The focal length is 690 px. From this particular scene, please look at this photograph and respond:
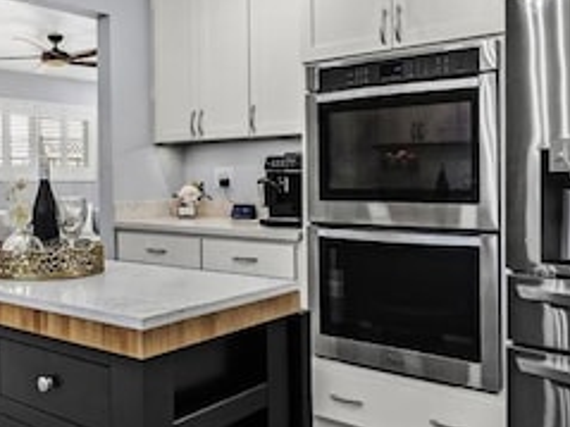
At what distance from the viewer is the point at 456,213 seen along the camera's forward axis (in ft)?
9.32

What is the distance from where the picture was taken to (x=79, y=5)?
3717 mm

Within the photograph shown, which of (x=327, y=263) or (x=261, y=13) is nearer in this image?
(x=327, y=263)

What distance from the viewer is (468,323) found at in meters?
2.85

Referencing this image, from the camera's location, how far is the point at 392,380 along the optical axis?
3.05 metres

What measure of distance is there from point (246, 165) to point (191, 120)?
0.45 metres

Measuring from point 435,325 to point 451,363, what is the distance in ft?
0.49

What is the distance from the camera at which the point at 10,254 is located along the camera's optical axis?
1.73 metres

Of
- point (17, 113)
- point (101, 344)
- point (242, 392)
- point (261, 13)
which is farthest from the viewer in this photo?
point (17, 113)

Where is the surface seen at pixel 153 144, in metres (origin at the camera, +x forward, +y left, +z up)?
(4.26, 0.85, 0.44)

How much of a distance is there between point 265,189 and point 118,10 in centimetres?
143

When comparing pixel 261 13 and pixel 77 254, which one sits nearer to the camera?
pixel 77 254

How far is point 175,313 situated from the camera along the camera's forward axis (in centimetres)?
138

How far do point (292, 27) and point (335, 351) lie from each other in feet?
5.48

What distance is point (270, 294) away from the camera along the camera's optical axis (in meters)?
1.68

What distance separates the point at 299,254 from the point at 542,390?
1096 millimetres

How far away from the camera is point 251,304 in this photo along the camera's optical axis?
1.61 metres

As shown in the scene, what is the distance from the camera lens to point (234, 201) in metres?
4.31

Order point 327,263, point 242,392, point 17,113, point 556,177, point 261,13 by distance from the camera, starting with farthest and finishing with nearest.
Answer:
point 17,113 → point 261,13 → point 327,263 → point 556,177 → point 242,392

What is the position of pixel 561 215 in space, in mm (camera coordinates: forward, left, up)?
(2616, -886, 2)

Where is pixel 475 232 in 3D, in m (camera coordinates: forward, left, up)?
(2.81, -0.66, -0.06)

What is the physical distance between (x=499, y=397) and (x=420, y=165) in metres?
0.90

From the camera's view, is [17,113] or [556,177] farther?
[17,113]
